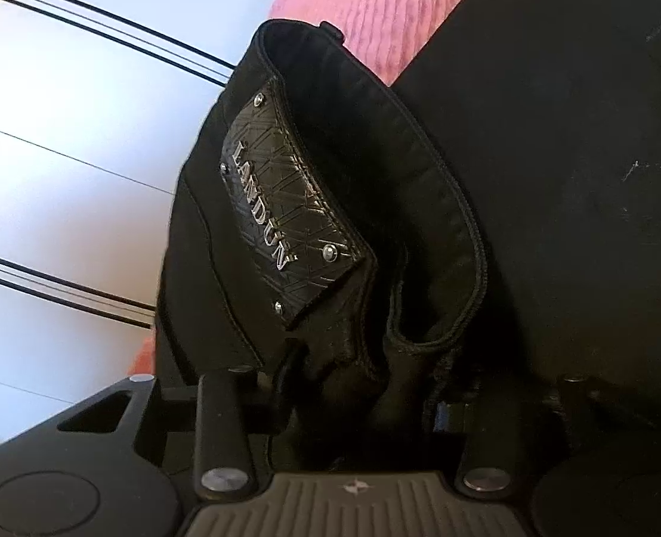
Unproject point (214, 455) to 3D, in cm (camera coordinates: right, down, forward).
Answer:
(-1.9, 3.0, 6.6)

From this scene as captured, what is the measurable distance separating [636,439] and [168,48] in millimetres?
1395

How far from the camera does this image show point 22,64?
97.9 cm

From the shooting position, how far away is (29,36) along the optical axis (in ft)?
3.148

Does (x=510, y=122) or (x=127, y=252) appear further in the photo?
(x=127, y=252)

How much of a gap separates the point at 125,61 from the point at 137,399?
52.47 inches

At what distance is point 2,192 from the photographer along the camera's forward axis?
105.1 cm

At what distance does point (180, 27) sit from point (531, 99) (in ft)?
4.320

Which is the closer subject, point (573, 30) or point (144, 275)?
point (573, 30)

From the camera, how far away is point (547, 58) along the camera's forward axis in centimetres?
12.8

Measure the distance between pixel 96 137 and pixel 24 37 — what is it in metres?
0.413

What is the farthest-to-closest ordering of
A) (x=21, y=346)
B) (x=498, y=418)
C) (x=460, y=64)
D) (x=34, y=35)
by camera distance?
(x=21, y=346) > (x=34, y=35) > (x=460, y=64) > (x=498, y=418)

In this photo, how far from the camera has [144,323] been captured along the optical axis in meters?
1.336

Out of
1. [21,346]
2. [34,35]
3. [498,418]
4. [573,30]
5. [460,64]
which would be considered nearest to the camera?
[498,418]

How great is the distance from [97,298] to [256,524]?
1.400 meters

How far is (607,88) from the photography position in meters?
0.111

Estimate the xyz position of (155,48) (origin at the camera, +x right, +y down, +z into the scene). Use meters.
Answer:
(-0.528, -0.642, 1.137)

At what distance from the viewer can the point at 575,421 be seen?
0.070 m

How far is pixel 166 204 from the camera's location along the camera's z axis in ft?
4.188

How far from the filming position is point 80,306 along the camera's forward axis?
1.235 metres

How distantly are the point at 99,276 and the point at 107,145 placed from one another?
15.44 inches

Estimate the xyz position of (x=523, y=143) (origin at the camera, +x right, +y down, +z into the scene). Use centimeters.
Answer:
(6.5, -4.2, 13.7)

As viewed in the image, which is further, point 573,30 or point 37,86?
point 37,86
